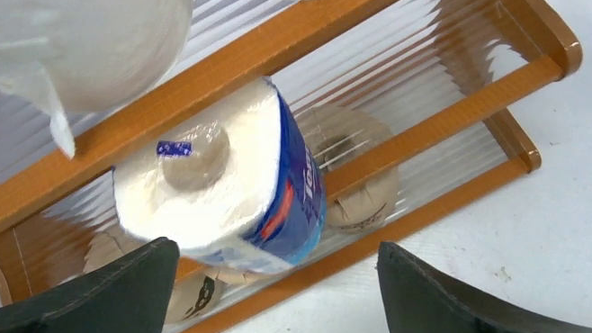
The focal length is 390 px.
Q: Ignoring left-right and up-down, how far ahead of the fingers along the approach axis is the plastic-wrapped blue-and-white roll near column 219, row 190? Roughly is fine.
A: 5 cm
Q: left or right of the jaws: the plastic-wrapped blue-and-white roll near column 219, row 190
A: left
